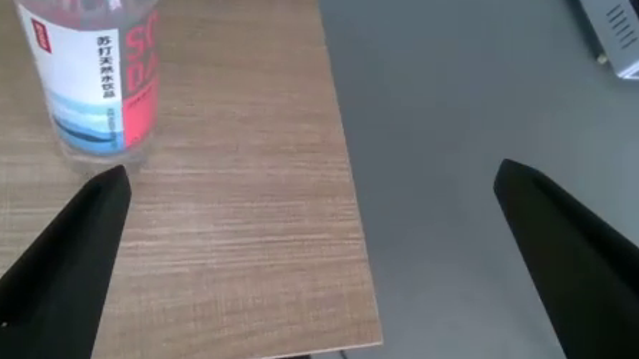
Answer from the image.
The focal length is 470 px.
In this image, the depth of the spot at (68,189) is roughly 284 mm.
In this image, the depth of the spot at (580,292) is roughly 95 mm.
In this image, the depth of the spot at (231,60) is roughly 370 mm.
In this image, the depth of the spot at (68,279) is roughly 81 mm.
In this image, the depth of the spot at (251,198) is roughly 330 mm.
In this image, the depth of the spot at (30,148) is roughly 285 mm.
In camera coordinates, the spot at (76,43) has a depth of 181 mm.
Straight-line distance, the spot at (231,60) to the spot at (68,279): 311 mm.
